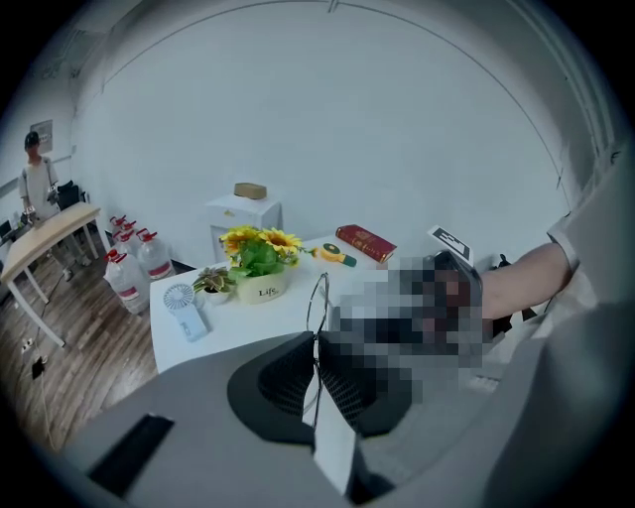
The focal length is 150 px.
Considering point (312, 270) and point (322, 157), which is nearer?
point (312, 270)

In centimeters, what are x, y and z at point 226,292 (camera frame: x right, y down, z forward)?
(-18.6, 7.7, 27.7)

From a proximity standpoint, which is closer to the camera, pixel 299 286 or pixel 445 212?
pixel 299 286

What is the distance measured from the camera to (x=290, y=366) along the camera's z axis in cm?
7.5

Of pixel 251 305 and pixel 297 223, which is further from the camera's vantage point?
pixel 297 223

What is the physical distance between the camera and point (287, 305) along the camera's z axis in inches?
13.89

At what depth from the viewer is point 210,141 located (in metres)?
0.675

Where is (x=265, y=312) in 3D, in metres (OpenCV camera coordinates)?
(-0.119, 0.132, 0.322)

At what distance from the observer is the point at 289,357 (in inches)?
2.93

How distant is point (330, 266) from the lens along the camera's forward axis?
1.753 feet

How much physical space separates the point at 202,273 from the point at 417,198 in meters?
1.043

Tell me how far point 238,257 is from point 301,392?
11.69 inches

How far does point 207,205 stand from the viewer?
59.1 cm

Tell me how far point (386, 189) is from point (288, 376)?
0.918 meters

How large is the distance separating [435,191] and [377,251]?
1.889ft

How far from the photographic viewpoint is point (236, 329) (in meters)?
0.267

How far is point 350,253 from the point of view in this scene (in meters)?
0.655

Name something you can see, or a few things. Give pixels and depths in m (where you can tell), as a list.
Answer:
- counter (247, 323): 0.286 m
- glasses (319, 297)
- sunflower pot (260, 269): 0.308 m
